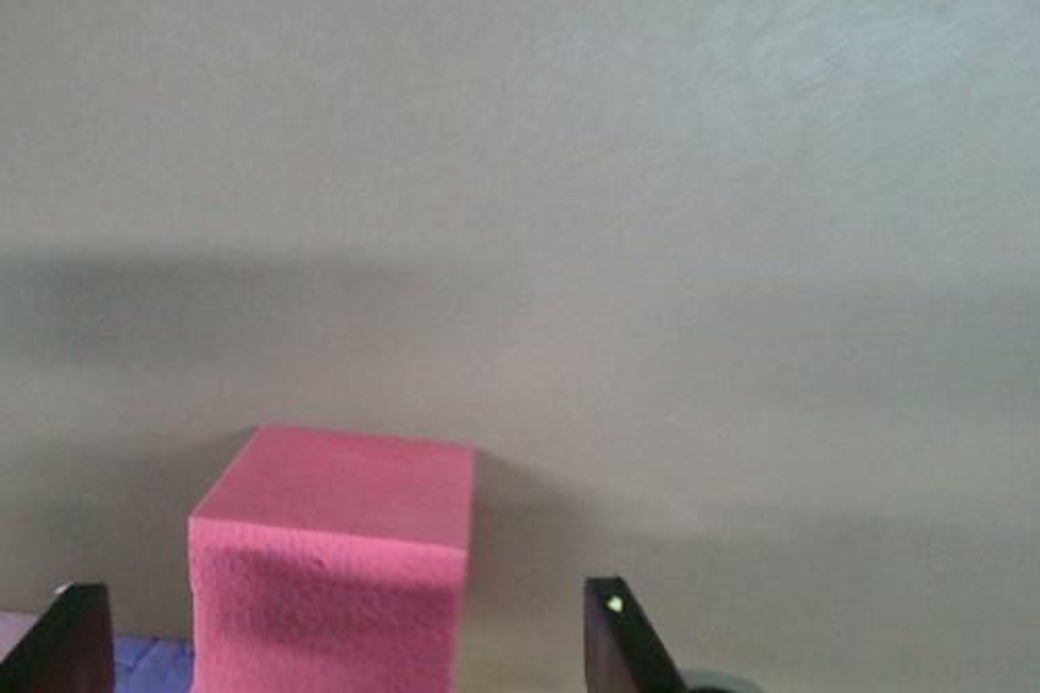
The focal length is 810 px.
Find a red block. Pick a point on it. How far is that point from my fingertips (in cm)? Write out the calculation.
Where the fingertips would meet: at (350, 590), depth ≈ 16.4 cm
Red block: at (331, 534), depth ≈ 16.2 cm
Ahead = object depth − fingertip depth = 16.2 − 16.4 = -0.2 cm
Right of the fingertips ≈ -0.4 cm
Down from the fingertips ≈ -1.2 cm
Total distance = √(ahead² + right² + down²) = √((-0.2)² + (-0.4)² + (-1.2)²) = 1.3 cm
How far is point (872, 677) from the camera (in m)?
0.217
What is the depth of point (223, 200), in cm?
21.6
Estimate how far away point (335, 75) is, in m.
0.207
